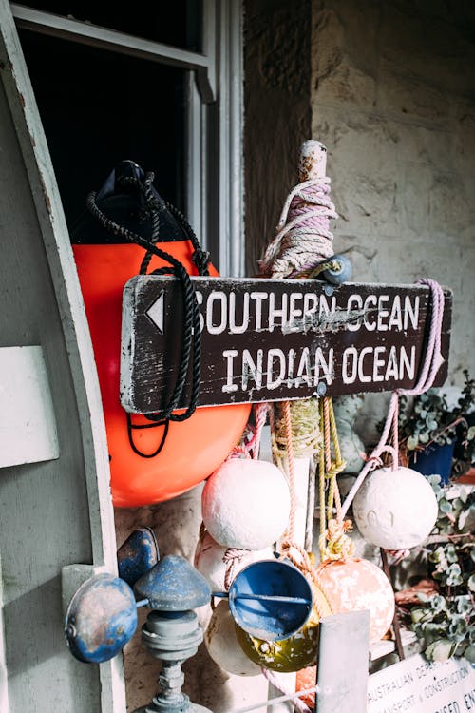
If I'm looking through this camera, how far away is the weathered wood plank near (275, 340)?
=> 2.52 m
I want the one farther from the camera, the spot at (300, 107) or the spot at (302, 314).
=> the spot at (300, 107)
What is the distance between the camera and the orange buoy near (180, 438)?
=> 2.44 m
